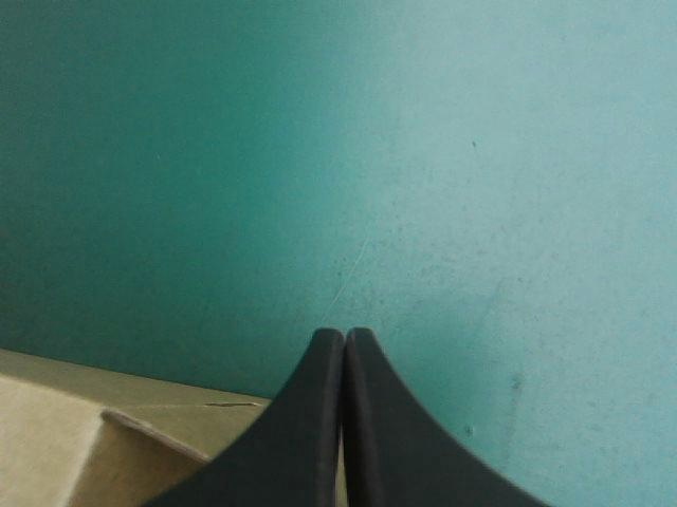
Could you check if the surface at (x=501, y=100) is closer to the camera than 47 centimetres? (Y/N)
Y.

